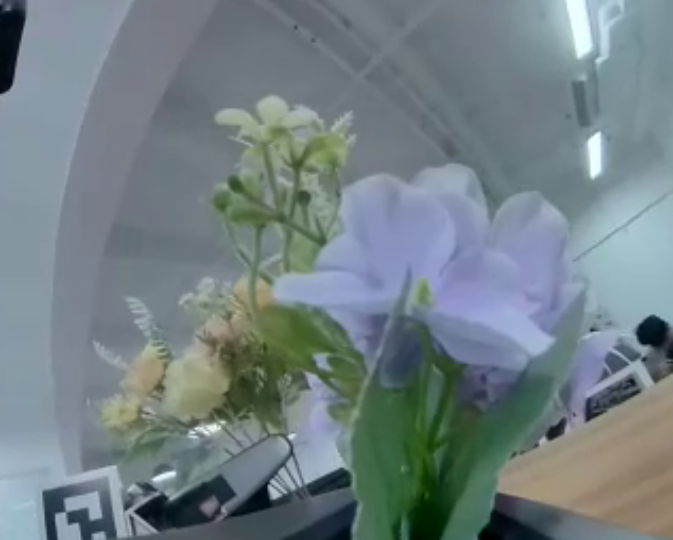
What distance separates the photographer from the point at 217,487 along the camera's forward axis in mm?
203

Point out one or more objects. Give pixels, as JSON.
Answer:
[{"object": "purple flowers", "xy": [427, 285]}]

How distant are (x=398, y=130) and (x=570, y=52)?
212.5 centimetres

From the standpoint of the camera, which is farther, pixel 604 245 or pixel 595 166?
pixel 604 245

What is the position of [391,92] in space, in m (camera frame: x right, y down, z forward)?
(0.424, -1.585, 2.716)

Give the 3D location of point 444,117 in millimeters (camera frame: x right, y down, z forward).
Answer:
(1024, -1576, 3047)

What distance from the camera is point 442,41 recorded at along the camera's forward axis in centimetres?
245.0

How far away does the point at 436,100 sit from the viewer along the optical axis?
2.854m

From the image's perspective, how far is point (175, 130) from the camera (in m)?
2.450

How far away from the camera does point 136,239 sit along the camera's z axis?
3059 millimetres

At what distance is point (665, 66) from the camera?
2380 mm

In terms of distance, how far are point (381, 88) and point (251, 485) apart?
302.1 cm

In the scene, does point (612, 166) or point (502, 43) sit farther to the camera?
point (612, 166)

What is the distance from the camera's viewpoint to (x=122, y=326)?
3.730 meters

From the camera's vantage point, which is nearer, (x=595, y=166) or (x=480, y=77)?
(x=480, y=77)

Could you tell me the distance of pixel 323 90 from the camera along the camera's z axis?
8.561ft

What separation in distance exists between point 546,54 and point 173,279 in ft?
15.427

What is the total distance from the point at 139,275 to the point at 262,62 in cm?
243.2
